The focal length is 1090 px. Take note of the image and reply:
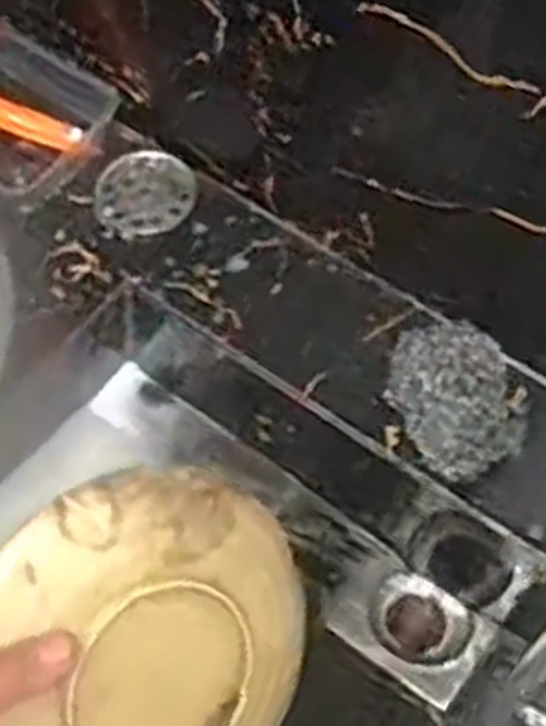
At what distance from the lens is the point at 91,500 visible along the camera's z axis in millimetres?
461

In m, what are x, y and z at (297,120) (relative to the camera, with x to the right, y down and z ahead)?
(0.016, -0.161, 0.737)

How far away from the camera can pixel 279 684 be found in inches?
20.99

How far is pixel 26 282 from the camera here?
2.450 ft

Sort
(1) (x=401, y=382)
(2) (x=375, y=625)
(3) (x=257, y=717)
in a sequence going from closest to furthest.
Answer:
(3) (x=257, y=717) < (1) (x=401, y=382) < (2) (x=375, y=625)

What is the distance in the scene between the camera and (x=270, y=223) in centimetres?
76.0

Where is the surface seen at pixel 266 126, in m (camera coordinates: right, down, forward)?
(-0.005, -0.158, 0.740)

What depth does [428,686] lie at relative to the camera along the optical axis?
727 mm

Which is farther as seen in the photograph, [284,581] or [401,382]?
[401,382]

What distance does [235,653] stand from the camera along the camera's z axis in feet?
1.642

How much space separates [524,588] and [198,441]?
0.838ft

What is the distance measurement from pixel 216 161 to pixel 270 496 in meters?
0.240

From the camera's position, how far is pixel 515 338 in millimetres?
733

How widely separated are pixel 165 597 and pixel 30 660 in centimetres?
6.8

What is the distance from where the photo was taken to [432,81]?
0.709 meters

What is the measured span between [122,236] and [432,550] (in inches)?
12.19

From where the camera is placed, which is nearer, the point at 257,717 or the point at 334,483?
the point at 257,717

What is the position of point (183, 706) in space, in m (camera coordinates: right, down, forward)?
(-0.040, 0.154, 0.484)

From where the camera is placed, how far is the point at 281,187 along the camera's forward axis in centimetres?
75.1

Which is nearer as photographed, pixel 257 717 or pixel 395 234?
pixel 257 717

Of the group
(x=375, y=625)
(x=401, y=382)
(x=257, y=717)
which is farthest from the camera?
(x=375, y=625)

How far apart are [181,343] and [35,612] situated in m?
0.393

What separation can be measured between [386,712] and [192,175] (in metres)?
0.387
